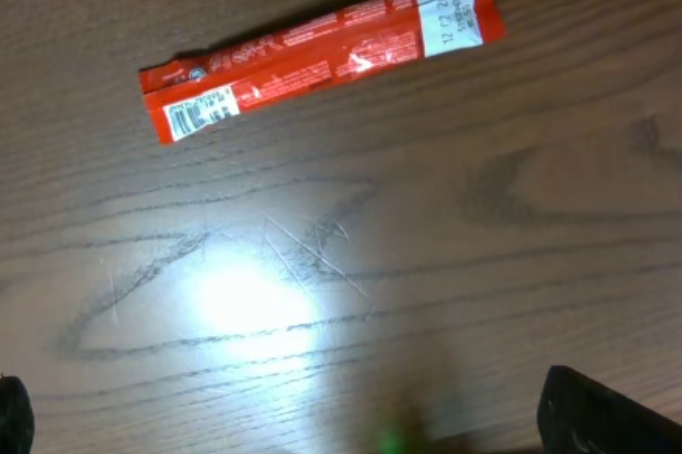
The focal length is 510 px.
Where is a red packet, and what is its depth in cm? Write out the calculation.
Location: (433, 19)
Endpoints: (310, 22), (331, 85)
Span in the image = sqrt((331 - 310)**2 + (85 - 22)**2) = 66 px
Actual span ~ 2.7 cm
Depth = focal length * actual span / span in the image = 510 * 2.7 / 66 = 20.9 cm
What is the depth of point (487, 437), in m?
0.30
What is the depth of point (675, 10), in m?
0.22
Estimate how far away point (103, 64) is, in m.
0.22
